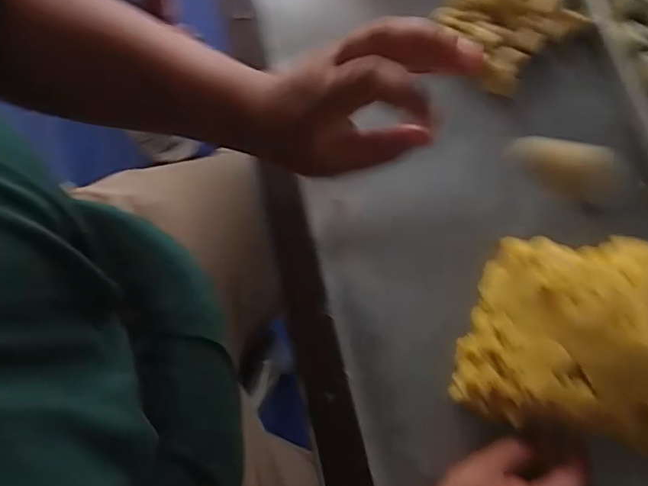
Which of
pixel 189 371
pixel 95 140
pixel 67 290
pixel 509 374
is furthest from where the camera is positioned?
pixel 95 140

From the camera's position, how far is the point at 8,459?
7.64 inches

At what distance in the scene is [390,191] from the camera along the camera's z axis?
49.9cm

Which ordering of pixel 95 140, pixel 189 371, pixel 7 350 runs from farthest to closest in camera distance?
pixel 95 140 > pixel 189 371 > pixel 7 350

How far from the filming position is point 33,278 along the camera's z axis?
238 mm

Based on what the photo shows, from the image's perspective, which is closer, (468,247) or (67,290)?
(67,290)

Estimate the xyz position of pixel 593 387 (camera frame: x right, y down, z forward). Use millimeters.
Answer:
(194, 104, 364)

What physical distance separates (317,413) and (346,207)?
0.678 feet

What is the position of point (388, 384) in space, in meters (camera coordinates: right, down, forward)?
(0.057, 0.122, 0.443)

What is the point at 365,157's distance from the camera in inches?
13.31

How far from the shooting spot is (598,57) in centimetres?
51.3

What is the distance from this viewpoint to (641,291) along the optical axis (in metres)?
0.39

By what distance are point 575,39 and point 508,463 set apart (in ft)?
1.35

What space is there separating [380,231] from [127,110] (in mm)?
238

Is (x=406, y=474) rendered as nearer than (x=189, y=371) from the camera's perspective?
No

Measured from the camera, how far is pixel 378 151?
335mm

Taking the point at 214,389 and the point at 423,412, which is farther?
the point at 423,412

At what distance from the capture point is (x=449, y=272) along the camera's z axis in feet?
1.58

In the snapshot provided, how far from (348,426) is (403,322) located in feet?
0.42

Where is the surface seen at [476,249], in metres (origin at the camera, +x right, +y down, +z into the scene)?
(0.144, 0.006, 0.485)

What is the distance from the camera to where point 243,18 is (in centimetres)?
52.1

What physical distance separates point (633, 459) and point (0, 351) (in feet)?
1.51

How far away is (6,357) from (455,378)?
0.34 m
